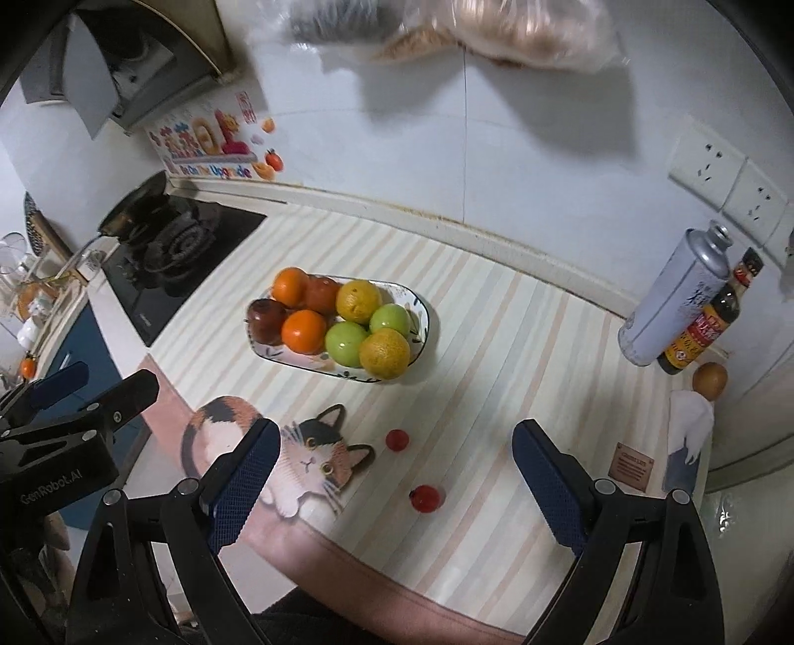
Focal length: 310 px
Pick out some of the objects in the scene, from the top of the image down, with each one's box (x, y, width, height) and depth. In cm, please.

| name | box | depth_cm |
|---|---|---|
| small red fruit | [265, 149, 19, 23] | 57.1 |
| black gas stove | [103, 196, 162, 151] | 58.1 |
| orange fruit | [271, 267, 38, 42] | 42.5 |
| brown egg | [304, 275, 37, 41] | 41.6 |
| white oval plate | [248, 276, 182, 107] | 44.8 |
| yellow fruit | [336, 280, 46, 45] | 39.6 |
| brown egg | [247, 299, 40, 46] | 39.9 |
| green apple | [370, 304, 41, 33] | 38.2 |
| orange fruit | [281, 310, 45, 45] | 39.3 |
| green apple | [325, 321, 44, 47] | 37.5 |
| yellow fruit | [359, 328, 51, 52] | 33.5 |
| small red fruit | [386, 429, 24, 23] | 34.1 |
| small red fruit | [409, 485, 33, 29] | 30.0 |

